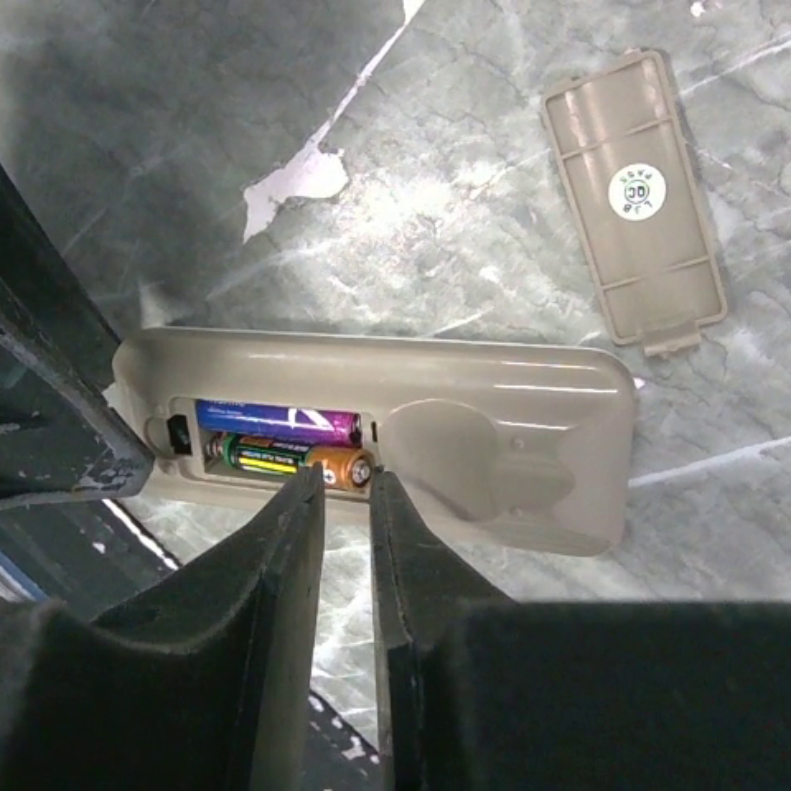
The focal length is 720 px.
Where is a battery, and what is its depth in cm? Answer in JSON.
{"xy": [317, 427], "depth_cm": 17.1}
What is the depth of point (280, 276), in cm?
18.3
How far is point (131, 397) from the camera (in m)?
0.188
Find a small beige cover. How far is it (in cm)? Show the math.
Position in the image: (608, 114)
Endpoints: (599, 74), (678, 348)
Size in the image = √((678 − 599)² + (348 − 74)²) = 285 px
Real size ≈ 5.7 cm
Distance = focal length × real size / size in the image = 720 × 5.7 / 285 = 14.4 cm
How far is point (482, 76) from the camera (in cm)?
15.0
